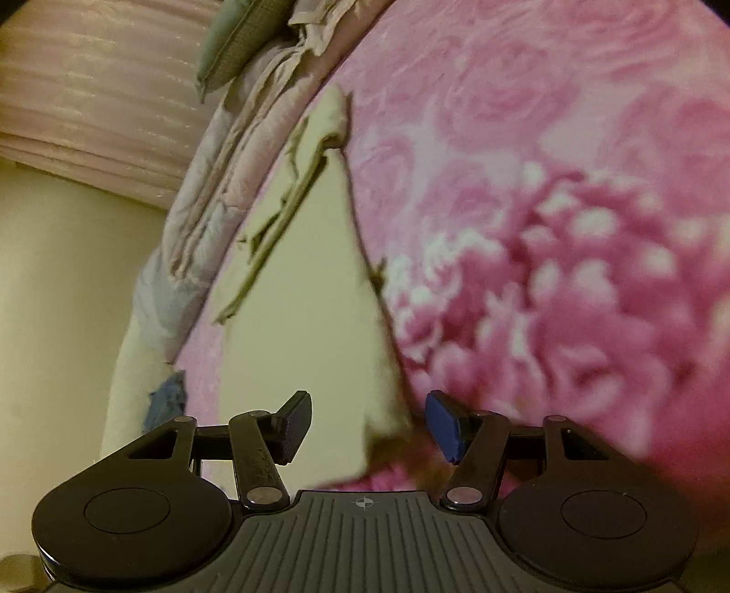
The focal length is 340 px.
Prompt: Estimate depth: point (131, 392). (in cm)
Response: 112.0 cm

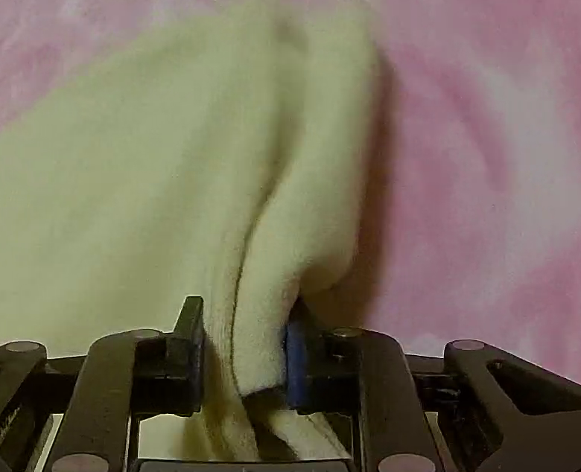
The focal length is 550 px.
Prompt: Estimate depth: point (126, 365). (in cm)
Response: 8.5 cm

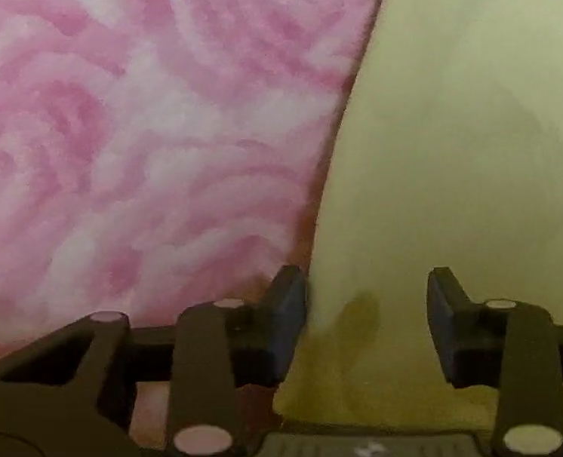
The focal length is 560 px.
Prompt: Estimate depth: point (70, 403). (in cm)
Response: 7.4 cm

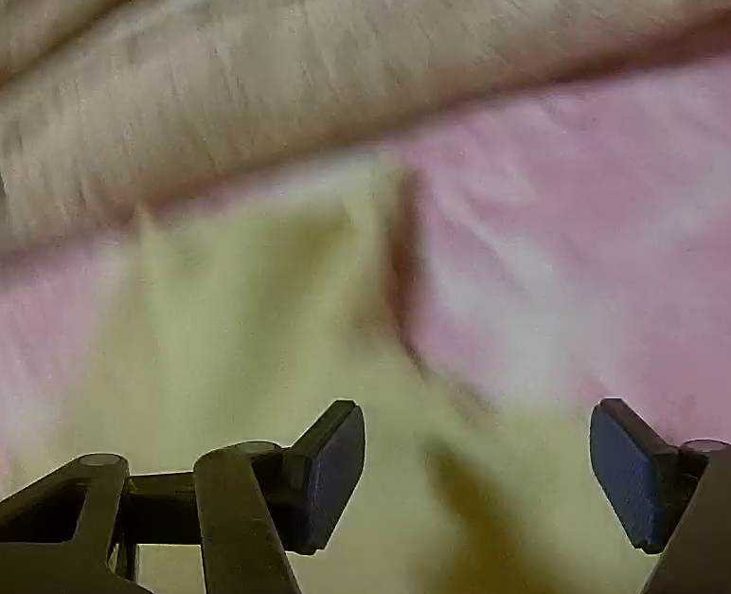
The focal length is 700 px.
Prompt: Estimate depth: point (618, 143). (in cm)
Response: 21.2 cm

